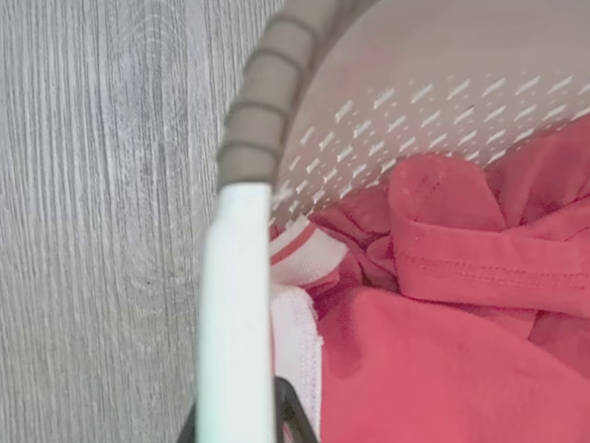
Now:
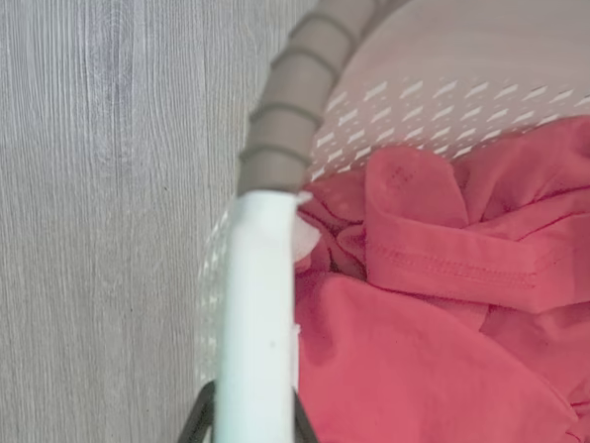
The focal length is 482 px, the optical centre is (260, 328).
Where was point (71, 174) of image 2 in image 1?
[82, 320]
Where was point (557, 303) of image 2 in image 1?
moved
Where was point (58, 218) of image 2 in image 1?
[60, 407]
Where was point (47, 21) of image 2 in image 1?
[29, 46]
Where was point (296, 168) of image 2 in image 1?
moved
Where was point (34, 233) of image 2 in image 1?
[13, 442]
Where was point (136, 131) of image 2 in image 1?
[199, 225]
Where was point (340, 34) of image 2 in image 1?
moved
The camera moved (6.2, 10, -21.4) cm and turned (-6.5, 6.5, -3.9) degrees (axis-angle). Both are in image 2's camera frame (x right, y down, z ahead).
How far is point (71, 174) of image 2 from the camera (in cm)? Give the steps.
In image 1: (82, 320)
Lens distortion: small
With the camera's turn undone = (82, 320) rotated by (6.5, -6.5, 3.9) degrees = (18, 248)
Shift in y = 248 − 174 = 74 px
Pixels from centre = 248 − 328 = -80 px
Depth = (focal length × move down − pixels from centre × move ahead) / shift = (482 × 10 − (-80) × (-21.4)) / 74 = (4820 − 1712) / 74 = 3108 / 74 = 42.0 cm
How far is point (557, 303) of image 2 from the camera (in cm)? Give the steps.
In image 1: it moved, so can't triangulate
Depth by eye ≈ 18.1 cm
